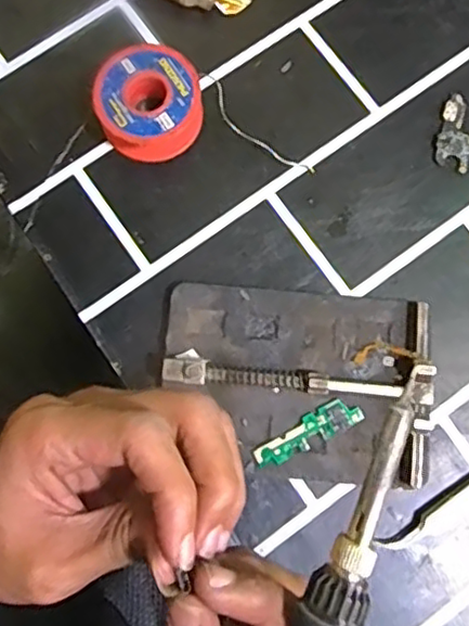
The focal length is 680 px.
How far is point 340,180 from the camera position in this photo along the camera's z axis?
14.07 inches

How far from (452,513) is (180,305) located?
161 millimetres

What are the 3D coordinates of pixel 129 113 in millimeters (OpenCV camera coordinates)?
(-53, -100, 333)

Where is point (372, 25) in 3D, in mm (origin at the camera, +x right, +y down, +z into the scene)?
(78, -162, 373)

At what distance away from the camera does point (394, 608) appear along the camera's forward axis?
1.068ft

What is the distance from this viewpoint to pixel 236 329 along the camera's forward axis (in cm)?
33.7

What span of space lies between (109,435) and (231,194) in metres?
0.172

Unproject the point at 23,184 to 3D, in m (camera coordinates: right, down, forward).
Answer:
(-0.111, -0.067, 0.350)

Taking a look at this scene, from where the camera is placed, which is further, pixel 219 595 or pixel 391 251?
pixel 391 251

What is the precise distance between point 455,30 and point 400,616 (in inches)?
11.93

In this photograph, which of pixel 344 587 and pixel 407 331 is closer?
pixel 344 587

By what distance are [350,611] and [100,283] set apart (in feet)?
0.654

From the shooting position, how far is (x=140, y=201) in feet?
1.163

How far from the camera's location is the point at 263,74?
366mm

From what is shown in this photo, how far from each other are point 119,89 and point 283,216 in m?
0.106

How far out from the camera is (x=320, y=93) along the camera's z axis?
0.366 meters

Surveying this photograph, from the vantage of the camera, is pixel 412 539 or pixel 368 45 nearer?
pixel 412 539

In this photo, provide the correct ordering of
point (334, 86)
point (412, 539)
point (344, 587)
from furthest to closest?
1. point (334, 86)
2. point (412, 539)
3. point (344, 587)

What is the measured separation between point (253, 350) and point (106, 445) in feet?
0.420

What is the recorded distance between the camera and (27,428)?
0.231 metres

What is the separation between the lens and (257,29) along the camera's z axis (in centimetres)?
36.8

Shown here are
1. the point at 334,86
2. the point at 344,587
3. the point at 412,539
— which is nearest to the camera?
the point at 344,587

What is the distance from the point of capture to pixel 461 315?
13.74 inches
